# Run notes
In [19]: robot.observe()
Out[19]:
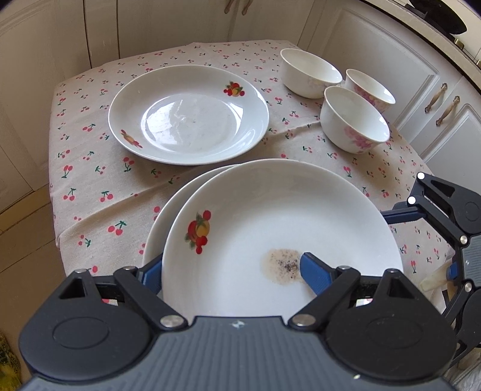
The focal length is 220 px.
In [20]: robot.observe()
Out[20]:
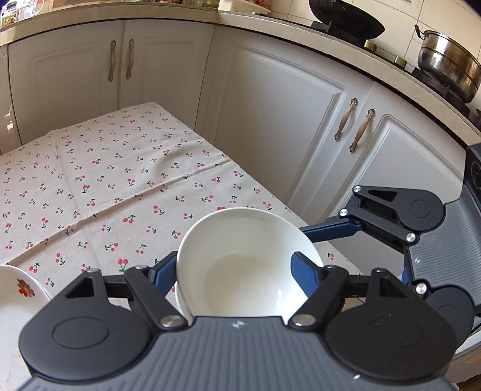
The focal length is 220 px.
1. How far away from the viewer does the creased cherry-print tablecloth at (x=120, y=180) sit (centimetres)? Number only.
31.2
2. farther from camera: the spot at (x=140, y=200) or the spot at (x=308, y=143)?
spot at (x=308, y=143)
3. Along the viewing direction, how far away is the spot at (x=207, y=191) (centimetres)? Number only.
33.6
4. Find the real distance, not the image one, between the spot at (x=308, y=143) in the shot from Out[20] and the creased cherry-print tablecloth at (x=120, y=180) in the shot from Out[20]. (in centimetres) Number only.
56.9
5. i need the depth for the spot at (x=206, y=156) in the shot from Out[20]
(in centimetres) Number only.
39.8
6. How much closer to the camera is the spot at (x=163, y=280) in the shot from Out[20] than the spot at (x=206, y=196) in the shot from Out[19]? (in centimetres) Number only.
3.9
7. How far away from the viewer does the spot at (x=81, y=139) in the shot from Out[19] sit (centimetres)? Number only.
21.3
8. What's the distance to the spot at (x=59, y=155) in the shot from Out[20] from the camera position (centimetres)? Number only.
31.1
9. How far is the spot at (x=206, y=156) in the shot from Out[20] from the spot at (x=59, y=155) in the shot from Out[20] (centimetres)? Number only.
28.8
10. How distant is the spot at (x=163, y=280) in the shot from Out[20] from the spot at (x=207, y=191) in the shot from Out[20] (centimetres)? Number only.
23.1
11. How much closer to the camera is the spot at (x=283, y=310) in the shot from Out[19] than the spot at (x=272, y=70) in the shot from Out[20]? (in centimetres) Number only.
50.4
